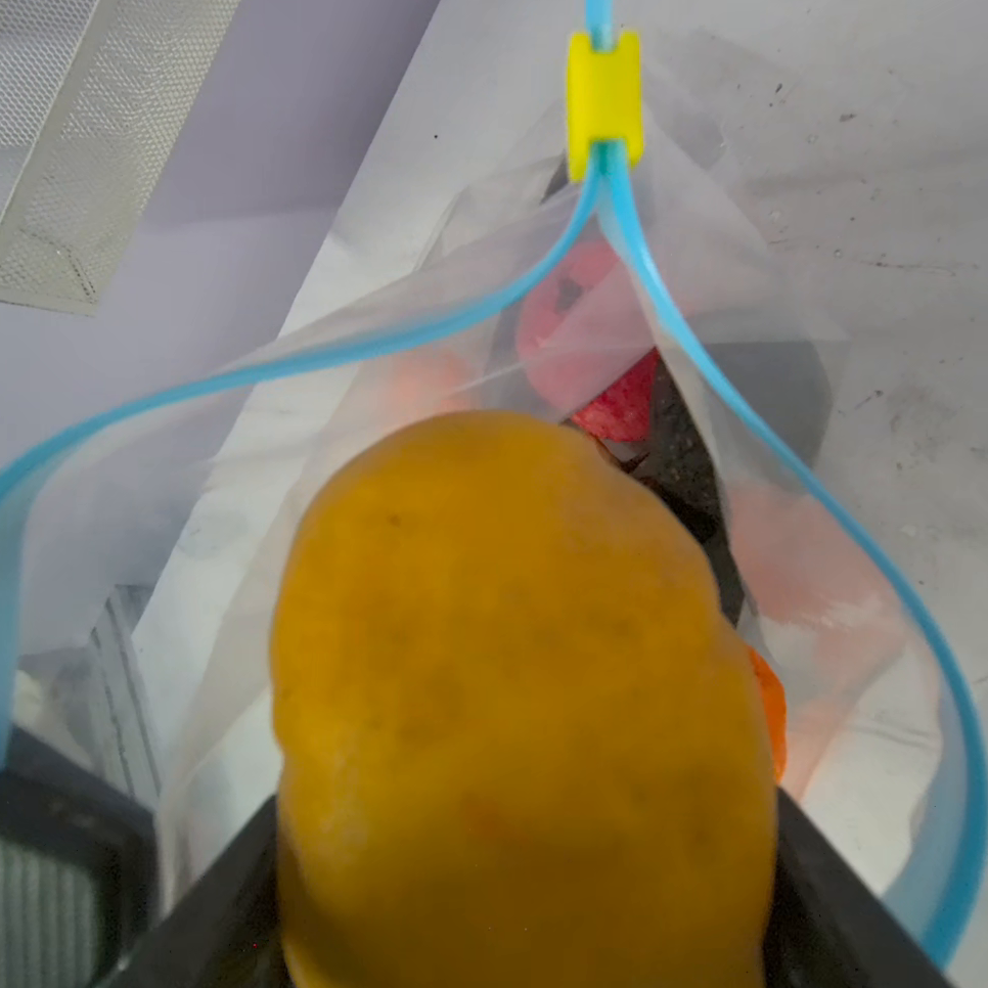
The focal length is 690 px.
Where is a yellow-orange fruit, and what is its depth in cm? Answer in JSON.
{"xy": [527, 718], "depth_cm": 6.9}
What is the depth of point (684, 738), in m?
0.071
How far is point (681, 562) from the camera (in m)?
0.079
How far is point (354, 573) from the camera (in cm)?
7.5
